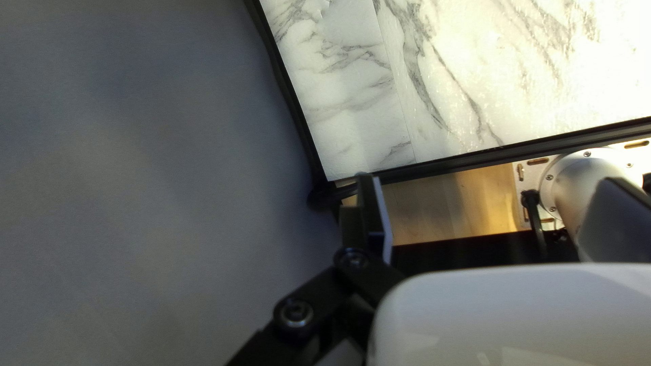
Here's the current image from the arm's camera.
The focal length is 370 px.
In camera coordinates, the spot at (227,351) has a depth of 0.401 m.
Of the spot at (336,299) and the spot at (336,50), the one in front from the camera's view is the spot at (336,299).
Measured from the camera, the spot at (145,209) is 0.337 m away.
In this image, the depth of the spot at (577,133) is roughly 0.505 m.
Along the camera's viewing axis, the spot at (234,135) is 0.476 m out.
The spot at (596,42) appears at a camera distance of 0.449 m.
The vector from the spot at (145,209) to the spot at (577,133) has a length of 0.548 m.
